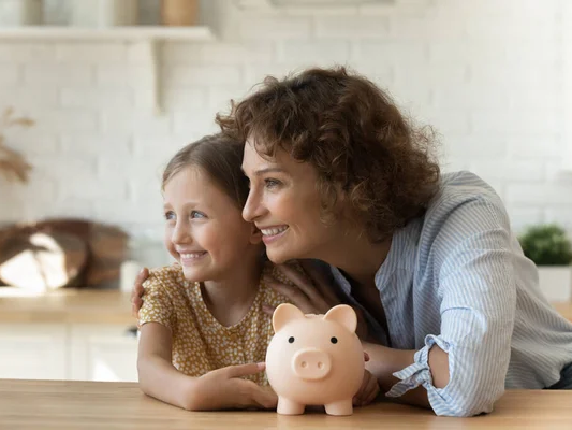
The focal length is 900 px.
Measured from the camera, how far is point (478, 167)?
10.9 ft

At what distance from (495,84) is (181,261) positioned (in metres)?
2.20

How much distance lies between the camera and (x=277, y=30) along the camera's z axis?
3361mm

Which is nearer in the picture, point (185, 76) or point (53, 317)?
point (53, 317)

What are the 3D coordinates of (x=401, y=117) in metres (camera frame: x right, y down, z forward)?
(0.19, -0.16, 1.44)

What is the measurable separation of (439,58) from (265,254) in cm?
202

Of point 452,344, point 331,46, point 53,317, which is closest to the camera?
point 452,344

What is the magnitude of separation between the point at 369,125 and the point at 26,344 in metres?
1.92

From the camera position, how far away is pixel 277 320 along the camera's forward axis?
1117 millimetres

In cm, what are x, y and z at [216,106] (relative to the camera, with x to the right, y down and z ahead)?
(-26, -41, 339)

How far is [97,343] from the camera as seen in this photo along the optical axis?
2.88 m

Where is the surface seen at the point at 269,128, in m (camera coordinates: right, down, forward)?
(-0.02, -0.13, 1.30)

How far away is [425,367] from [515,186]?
2.28 m

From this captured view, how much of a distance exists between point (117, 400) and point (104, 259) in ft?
7.44

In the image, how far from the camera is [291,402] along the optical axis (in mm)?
1105

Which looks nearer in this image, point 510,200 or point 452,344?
point 452,344

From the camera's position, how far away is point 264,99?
1.37 meters

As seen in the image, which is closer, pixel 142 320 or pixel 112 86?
pixel 142 320

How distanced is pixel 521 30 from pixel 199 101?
1226 mm

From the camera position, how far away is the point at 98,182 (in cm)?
344

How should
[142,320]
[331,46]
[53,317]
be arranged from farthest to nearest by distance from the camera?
1. [331,46]
2. [53,317]
3. [142,320]

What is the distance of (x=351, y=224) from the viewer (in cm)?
141

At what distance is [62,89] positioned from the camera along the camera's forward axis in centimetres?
345
